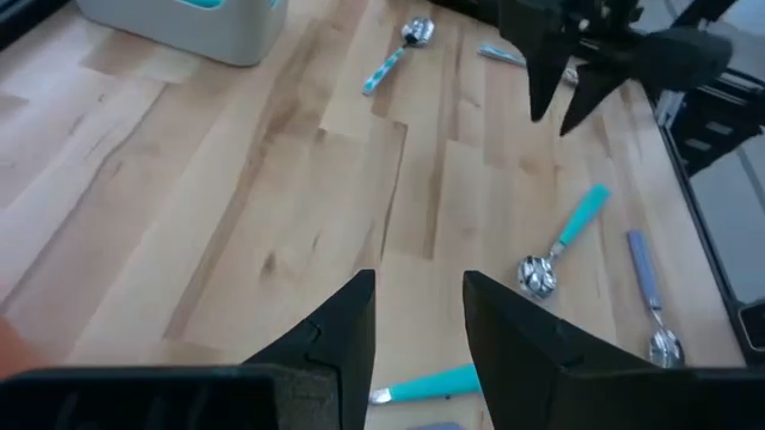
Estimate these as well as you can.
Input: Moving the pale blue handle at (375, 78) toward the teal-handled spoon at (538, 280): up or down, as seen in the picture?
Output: down
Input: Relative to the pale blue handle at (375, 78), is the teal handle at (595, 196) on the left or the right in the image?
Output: right
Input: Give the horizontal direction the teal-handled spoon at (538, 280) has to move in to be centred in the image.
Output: left
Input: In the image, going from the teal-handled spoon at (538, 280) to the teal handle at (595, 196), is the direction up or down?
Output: up
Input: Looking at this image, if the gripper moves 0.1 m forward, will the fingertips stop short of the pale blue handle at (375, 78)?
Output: Yes.
